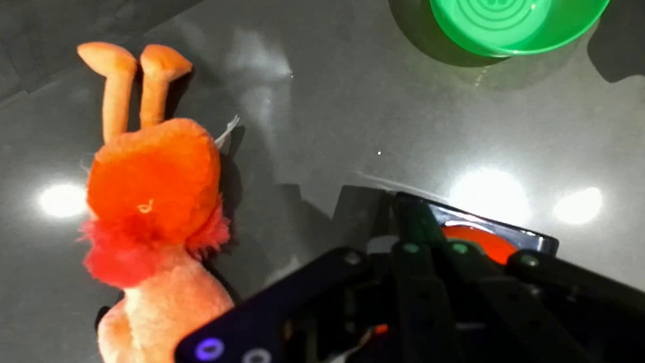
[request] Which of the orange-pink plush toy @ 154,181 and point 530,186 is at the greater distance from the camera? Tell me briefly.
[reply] Point 530,186 is further.
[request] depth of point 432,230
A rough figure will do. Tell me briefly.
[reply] Estimated at 14 centimeters.
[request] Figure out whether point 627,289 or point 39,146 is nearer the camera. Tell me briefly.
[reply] Point 627,289 sits closer.
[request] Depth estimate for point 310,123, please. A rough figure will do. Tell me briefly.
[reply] The depth is 31 centimeters.
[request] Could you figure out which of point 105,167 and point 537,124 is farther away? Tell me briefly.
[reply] It would be point 537,124.
